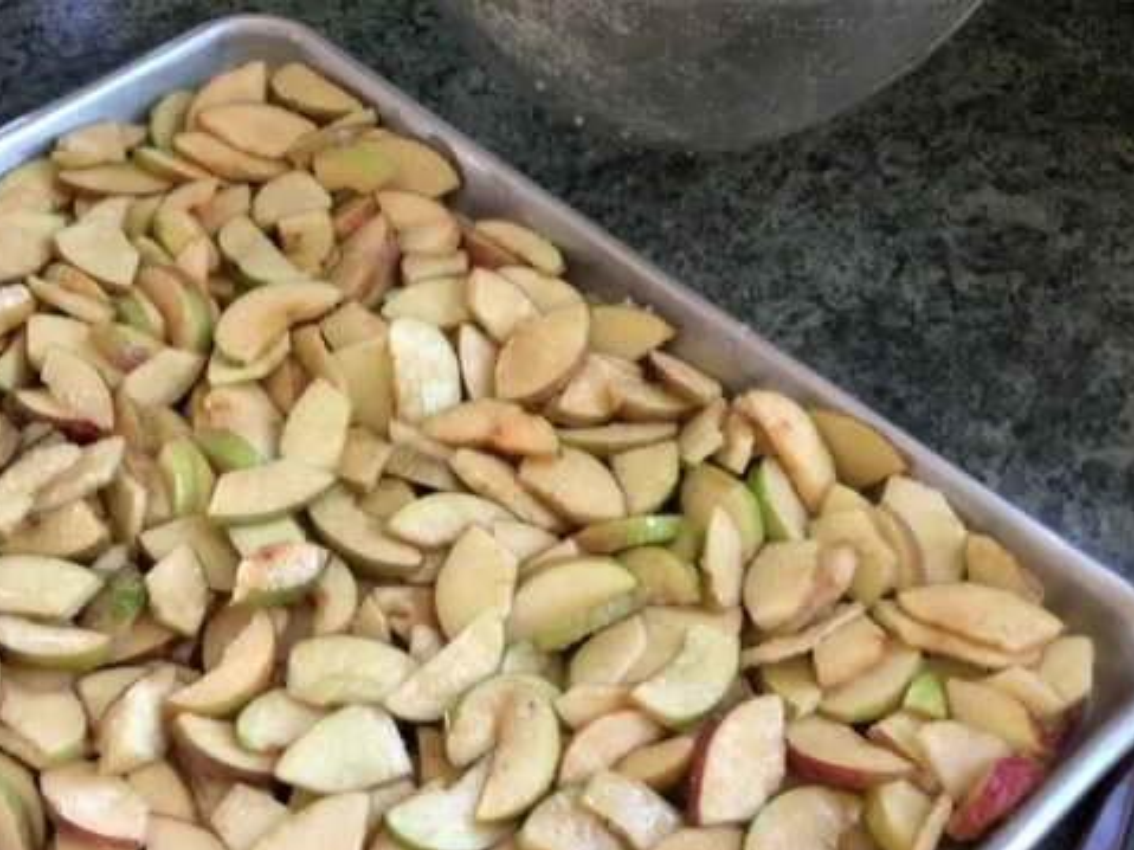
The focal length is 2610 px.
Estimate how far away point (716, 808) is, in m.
0.81
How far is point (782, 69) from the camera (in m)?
0.94
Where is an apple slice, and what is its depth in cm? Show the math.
Position in the image: (983, 614)
Edges: (898, 595), (1061, 633)
Apparent size = √((1061 − 898)² + (633 − 595)²) = 167 px
Physical size ≈ 5.5 cm
Distance = focal length × physical size ÷ apparent size = 2610 × 5.5 ÷ 167 = 86.0 cm
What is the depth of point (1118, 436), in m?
0.99
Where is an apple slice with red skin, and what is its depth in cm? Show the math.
Position in the image: (839, 756)
Edges: (787, 739), (907, 775)
Apparent size = √((907 − 787)² + (775 − 739)²) = 125 px
Physical size ≈ 4.0 cm
Distance = focal length × physical size ÷ apparent size = 2610 × 4.0 ÷ 125 = 83.5 cm
